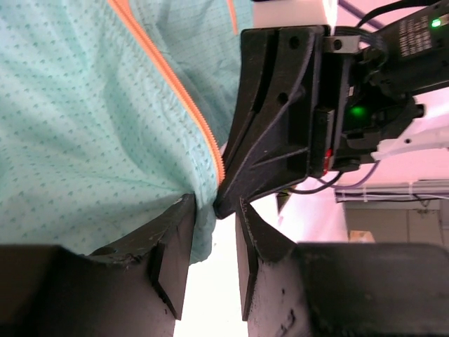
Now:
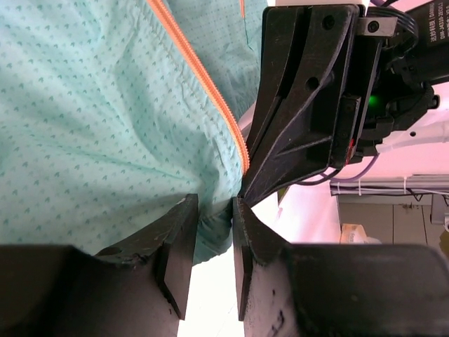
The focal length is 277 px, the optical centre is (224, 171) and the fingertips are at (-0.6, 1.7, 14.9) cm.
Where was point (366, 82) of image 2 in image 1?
[337, 96]
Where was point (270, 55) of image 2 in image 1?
[245, 73]
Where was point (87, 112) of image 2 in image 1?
[78, 133]
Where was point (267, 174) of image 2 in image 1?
[243, 184]
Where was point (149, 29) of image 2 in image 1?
[131, 54]
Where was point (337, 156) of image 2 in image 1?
[315, 166]
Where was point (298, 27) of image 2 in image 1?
[269, 48]
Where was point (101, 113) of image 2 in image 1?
[91, 133]
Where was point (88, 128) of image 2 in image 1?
[79, 147]
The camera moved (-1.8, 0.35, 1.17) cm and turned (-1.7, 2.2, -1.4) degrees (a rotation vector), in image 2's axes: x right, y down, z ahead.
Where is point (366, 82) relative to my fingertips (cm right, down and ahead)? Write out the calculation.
Same point in image 1: (337, 96)
Lens distortion: small
Without the rotation = (337, 96) rotated by (1.7, -2.2, 1.4) degrees = (328, 91)
Shift in x = 328 - 366 = -38 px
Pixels from centre = 328 - 224 = 104 px
Depth = (focal length * move right - pixels from centre * move ahead) / shift = (277 * (-1.8) - 104 * 1.17) / (-38) = (-498.6 - 121.68) / (-38) = -620.28 / (-38) = 16.3 cm
Right of the camera: about 8.5 cm
Down from the camera: about -5.3 cm
From the fingertips = (right, down, depth) - fingertips = (8.5, -5.3, 16.3) - (-0.6, 1.7, 14.9) = (9.1, -7.0, 1.4) cm
Would the fingertips close on that exact spot? no
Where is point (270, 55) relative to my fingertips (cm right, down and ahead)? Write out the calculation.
Same point in image 1: (245, 73)
Lens distortion: small
Without the rotation = (245, 73) rotated by (1.7, -2.2, 1.4) degrees = (237, 64)
Shift in x = 237 - 270 = -33 px
Pixels from centre = 237 - 224 = 13 px
Depth = (focal length * move right - pixels from centre * move ahead) / shift = (277 * (-1.8) - 13 * 1.17) / (-33) = (-498.6 - 15.21) / (-33) = -513.81 / (-33) = 15.6 cm
Right of the camera = (x - centre x) * depth / focal length = (270 - 224) * 15.6 / 277 = 2.6 cm
Down from the camera = (y - centre y) * depth / focal length = (55 - 171) * 15.6 / 277 = -6.5 cm
From the fingertips = (right, down, depth) - fingertips = (2.6, -6.5, 15.6) - (-0.6, 1.7, 14.9) = (3.2, -8.2, 0.7) cm
Would the fingertips close on that exact spot? no
